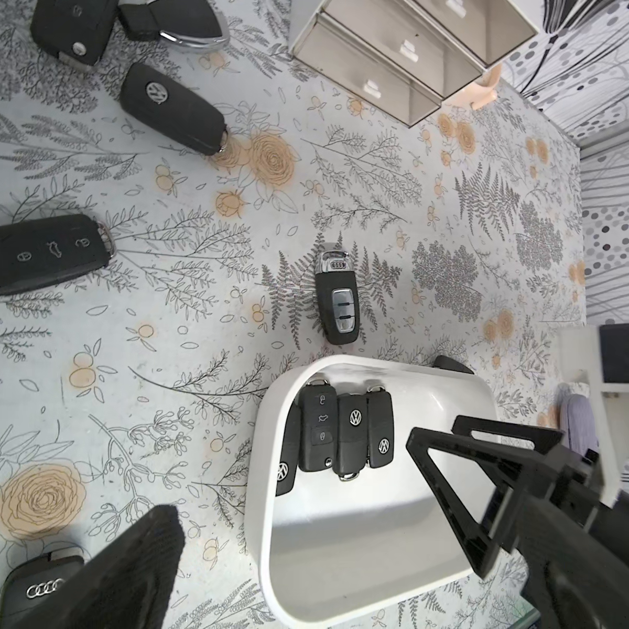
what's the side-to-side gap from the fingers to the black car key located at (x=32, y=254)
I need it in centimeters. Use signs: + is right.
-17.0
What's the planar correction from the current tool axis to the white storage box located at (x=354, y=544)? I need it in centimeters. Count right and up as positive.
[0.9, -22.5]
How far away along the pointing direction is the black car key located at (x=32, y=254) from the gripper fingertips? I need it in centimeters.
12.4
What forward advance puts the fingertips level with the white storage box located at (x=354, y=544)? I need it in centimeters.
13.4
